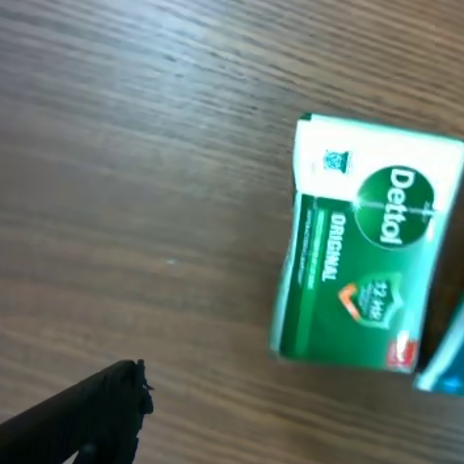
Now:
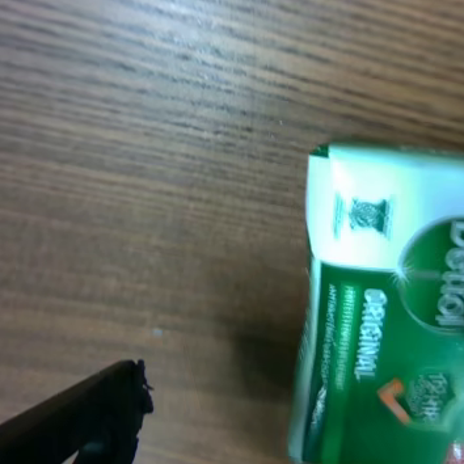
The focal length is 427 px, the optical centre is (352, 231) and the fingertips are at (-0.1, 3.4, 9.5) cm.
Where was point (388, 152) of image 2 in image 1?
[351, 121]
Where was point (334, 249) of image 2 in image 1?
[312, 183]
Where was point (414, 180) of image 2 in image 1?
[368, 139]
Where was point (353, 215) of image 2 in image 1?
[325, 160]
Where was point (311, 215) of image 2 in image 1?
[296, 159]
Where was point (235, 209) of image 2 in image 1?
[239, 166]
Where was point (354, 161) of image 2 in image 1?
[328, 124]
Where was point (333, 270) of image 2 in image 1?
[310, 198]
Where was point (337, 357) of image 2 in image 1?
[310, 263]
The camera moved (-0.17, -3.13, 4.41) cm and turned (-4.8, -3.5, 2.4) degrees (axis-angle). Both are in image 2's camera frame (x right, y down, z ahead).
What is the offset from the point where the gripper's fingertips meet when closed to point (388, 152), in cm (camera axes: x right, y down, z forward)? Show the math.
In image 1: (351, 121)
Lens distortion: small
With the camera's turn undone = (351, 121) rotated by (4.8, 3.5, -2.4) degrees = (372, 81)
Disparity in y = 81 - 152 = -71 px
Pixels from centre = 81 - 231 = -150 px
Depth = (focal length * move down - pixels from centre * move ahead) / disparity = (427 * (-3.13) - (-150) * 4.41) / (-71) = (-1336.51 - (-661.5)) / (-71) = -675.01 / (-71) = 9.5 cm
Right of the camera = (x - centre x) * depth / focal length = (388 - 352) * 9.5 / 427 = 0.8 cm
Down from the camera = (y - centre y) * depth / focal length = (152 - 231) * 9.5 / 427 = -1.8 cm
From the fingertips = (right, down, depth) - fingertips = (0.8, -1.8, 9.5) - (-0.1, 3.4, 9.5) = (0.9, -5.2, 0.0) cm
Between the fingers? no
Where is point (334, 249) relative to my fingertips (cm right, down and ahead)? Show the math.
In image 1: (312, 183)
Lens distortion: small
With the camera's turn undone = (312, 183) rotated by (4.8, 3.5, -2.4) degrees = (335, 148)
Disparity in y = 148 - 249 = -101 px
Pixels from centre = 148 - 231 = -83 px
Depth = (focal length * move down - pixels from centre * move ahead) / disparity = (427 * (-3.13) - (-83) * 4.41) / (-101) = (-1336.51 - (-366.03)) / (-101) = -970.48 / (-101) = 9.6 cm
Right of the camera = (x - centre x) * depth / focal length = (334 - 352) * 9.6 / 427 = -0.4 cm
Down from the camera = (y - centre y) * depth / focal length = (249 - 231) * 9.6 / 427 = 0.4 cm
From the fingertips = (right, down, depth) - fingertips = (-0.4, 0.4, 9.6) - (-0.1, 3.4, 9.5) = (-0.3, -3.0, 0.1) cm
Between the fingers? no
